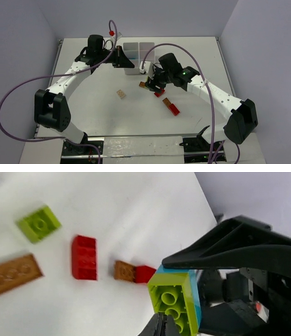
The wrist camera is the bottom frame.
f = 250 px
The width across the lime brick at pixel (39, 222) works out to four centimetres.
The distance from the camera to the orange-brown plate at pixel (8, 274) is twenty-eight centimetres.
